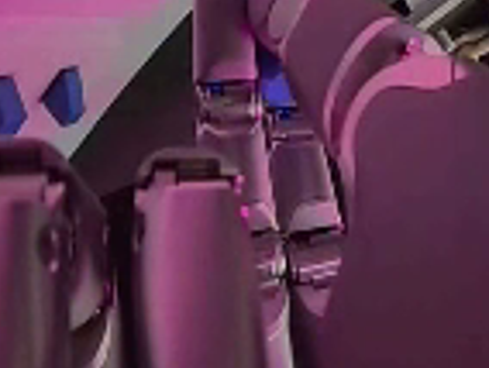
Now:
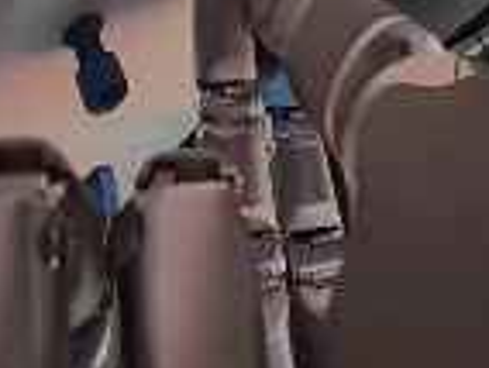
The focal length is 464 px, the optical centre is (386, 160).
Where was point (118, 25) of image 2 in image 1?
out of view
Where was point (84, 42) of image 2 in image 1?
out of view
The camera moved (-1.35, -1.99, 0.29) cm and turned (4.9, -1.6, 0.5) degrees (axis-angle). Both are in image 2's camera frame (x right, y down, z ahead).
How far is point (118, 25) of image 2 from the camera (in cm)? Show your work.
Match in image 1: out of view, so can't triangulate
Depth by eye ≈ 12.5 cm
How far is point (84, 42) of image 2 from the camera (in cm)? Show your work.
Match in image 1: out of view, so can't triangulate
Depth by eye ≈ 10.8 cm
